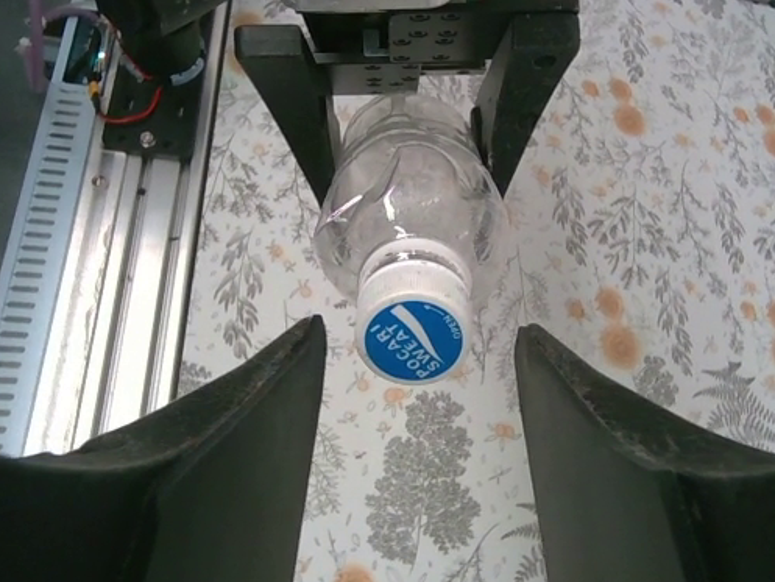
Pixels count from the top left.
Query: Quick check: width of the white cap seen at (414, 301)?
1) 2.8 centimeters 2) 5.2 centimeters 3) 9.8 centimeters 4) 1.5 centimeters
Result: 1
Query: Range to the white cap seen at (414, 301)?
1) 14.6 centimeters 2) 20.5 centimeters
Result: 1
